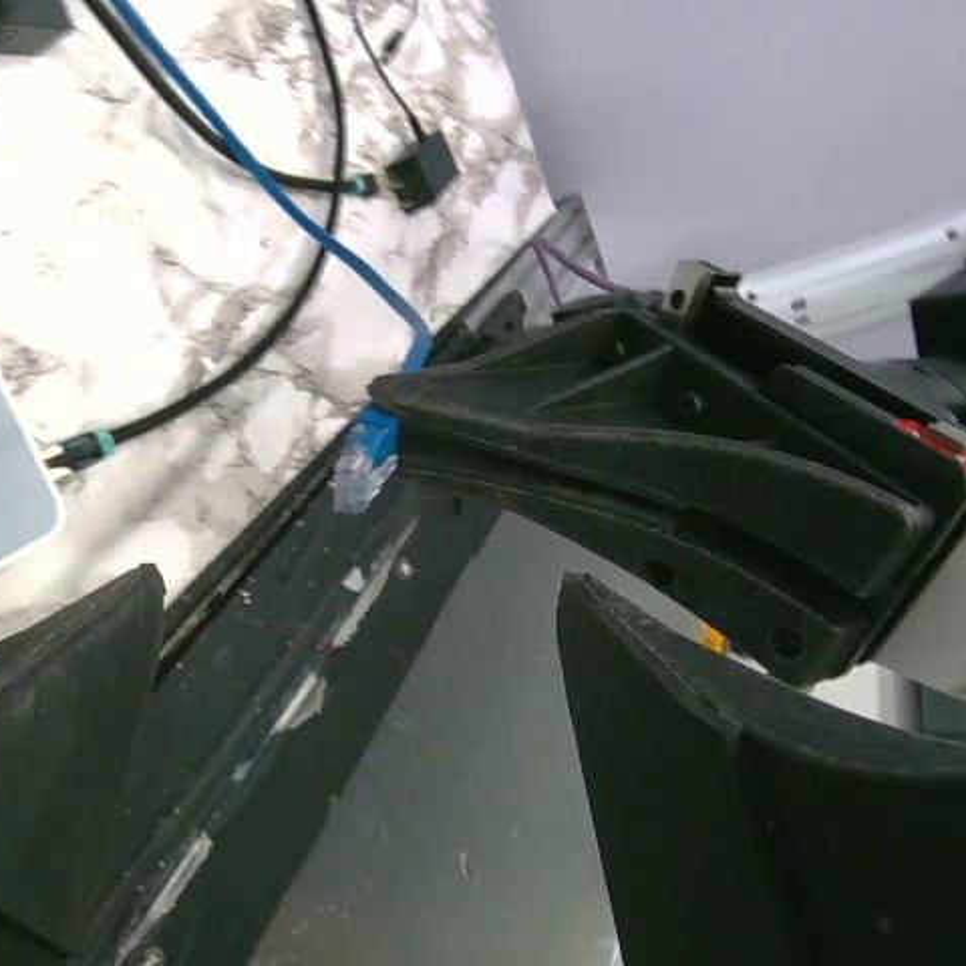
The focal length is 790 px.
If a second camera were placed far out along the first camera's view direction, facing back at it, which object would it see as more distant, the black adapter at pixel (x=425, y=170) or the black power lead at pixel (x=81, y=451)? the black power lead
Shifting my gaze from the black power lead to the black adapter in this shot, do my eyes move left or right? right
If a bug swapped left and right in a detector, which object would it wrongly call the right one, the black adapter or the black power lead? the black power lead
Is `depth(the black adapter) - depth(the black power lead)` positive or negative? positive
